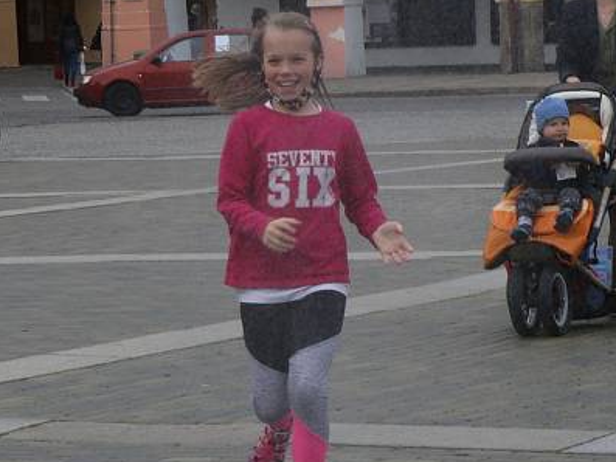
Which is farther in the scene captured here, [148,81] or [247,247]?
[148,81]

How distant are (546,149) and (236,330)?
70.8 inches

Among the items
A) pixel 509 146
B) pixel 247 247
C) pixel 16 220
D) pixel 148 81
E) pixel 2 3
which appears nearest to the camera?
pixel 247 247

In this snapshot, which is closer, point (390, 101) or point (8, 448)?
point (8, 448)

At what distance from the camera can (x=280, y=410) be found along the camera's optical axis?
22.8 ft

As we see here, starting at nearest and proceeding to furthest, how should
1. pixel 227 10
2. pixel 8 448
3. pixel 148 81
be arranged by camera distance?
1. pixel 8 448
2. pixel 148 81
3. pixel 227 10

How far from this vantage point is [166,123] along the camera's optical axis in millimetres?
34659

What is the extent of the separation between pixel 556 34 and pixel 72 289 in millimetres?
3434

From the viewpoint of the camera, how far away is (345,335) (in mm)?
11200

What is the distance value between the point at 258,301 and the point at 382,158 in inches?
677

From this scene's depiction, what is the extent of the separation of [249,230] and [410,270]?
290 inches

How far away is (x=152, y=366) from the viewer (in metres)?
10.3

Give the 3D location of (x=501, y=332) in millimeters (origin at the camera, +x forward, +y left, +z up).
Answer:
(11127, -941, -494)

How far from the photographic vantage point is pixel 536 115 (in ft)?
36.6

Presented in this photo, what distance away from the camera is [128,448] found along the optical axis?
828 cm

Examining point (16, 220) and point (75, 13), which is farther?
point (75, 13)

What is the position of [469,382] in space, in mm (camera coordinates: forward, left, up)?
(9579, -675, -633)

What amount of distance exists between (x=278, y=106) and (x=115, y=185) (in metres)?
14.9

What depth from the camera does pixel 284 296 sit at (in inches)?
266

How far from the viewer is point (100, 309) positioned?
40.7 feet

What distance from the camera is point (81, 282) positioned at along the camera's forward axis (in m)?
13.7

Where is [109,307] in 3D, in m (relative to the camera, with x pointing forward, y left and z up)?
(12.46, 1.08, -0.42)

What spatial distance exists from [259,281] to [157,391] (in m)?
2.94
